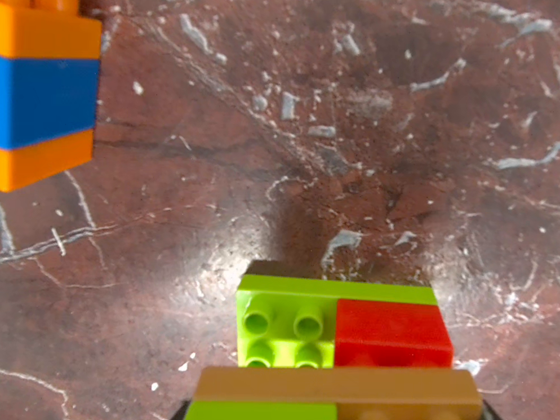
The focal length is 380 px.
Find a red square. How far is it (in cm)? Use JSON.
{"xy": [387, 335], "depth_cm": 10.6}
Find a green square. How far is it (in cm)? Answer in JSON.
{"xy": [286, 309], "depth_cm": 11.9}
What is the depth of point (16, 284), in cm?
13.4
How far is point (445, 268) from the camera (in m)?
0.124
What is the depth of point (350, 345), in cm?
10.4
